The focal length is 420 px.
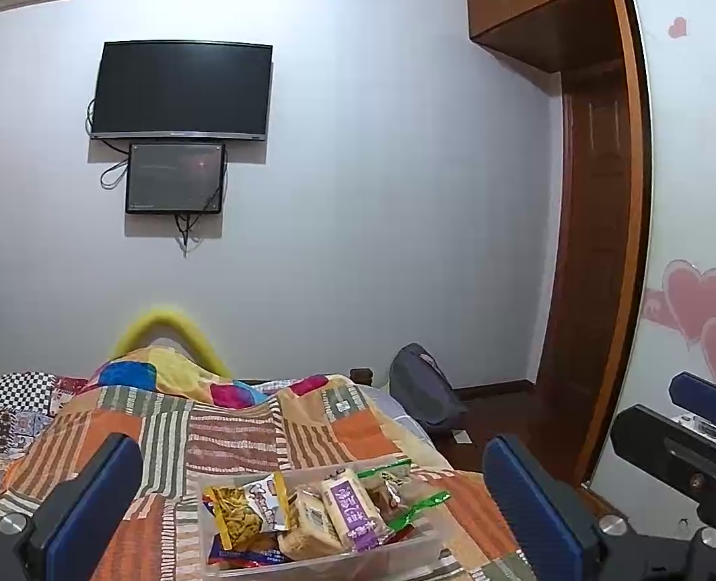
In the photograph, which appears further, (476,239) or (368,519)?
(476,239)

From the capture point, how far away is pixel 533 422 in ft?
6.854

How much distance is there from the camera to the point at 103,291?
1476 millimetres

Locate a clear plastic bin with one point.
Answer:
[402,557]

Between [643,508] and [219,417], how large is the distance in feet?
4.359

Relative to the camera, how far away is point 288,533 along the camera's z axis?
1.106 feet

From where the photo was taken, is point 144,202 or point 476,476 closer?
point 476,476

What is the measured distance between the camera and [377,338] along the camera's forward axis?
200.0 centimetres

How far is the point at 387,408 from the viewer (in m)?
0.938

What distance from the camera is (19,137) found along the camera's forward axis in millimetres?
1204

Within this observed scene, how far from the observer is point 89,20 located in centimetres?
121.8

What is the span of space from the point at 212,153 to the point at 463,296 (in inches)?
55.69

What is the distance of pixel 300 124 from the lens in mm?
1673

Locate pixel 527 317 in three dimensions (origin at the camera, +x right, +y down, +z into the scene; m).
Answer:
(1.037, 0.147, 2.369)

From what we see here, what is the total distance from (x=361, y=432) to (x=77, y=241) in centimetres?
137.1

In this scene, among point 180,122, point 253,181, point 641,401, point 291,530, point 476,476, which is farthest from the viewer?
point 253,181

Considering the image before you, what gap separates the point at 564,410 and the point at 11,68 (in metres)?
3.284

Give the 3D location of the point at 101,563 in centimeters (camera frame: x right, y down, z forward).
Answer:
(-28.4, 30.8, 32.5)
